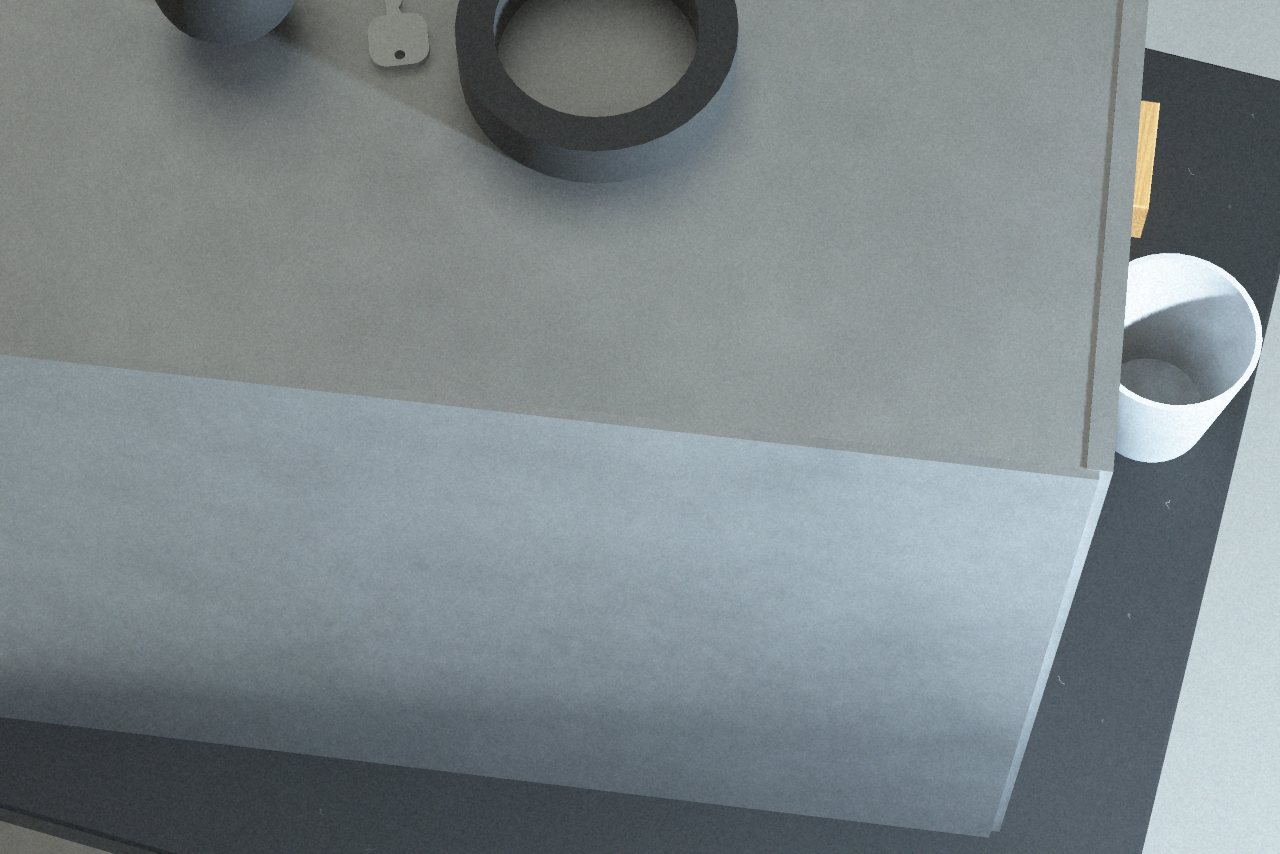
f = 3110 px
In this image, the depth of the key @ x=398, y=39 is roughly 1.16 m.
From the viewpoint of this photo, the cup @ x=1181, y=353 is 1.57 m away.
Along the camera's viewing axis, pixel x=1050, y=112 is 1.15 m out.
